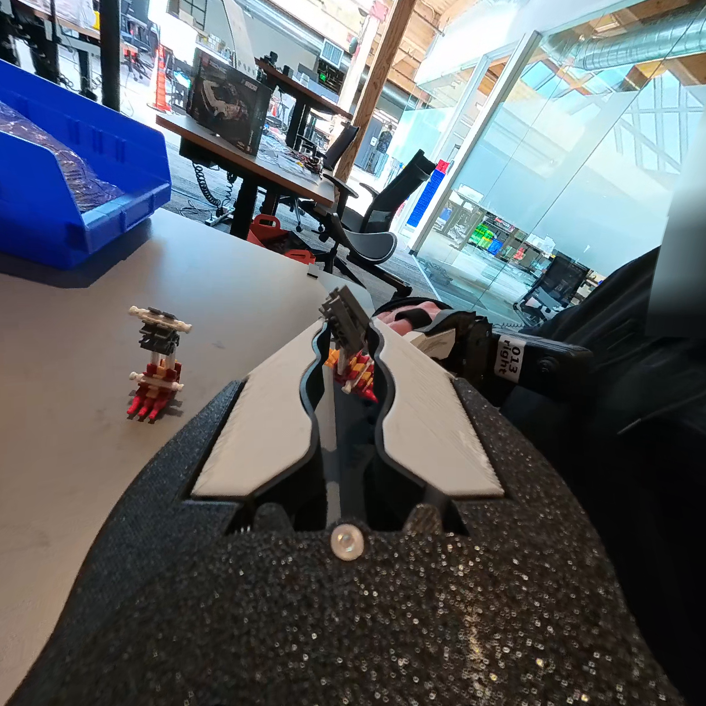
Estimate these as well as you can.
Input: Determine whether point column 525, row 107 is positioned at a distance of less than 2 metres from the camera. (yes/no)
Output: no
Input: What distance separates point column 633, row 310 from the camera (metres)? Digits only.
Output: 0.29
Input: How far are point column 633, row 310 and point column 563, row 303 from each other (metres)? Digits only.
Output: 3.56
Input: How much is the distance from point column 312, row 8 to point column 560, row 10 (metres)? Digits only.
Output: 3.65
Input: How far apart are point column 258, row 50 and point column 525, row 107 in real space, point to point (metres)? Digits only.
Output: 4.25
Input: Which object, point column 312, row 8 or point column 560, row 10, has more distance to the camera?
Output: point column 312, row 8
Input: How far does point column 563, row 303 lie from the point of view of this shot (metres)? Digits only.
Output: 3.19
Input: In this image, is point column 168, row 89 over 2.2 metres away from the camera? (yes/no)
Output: yes
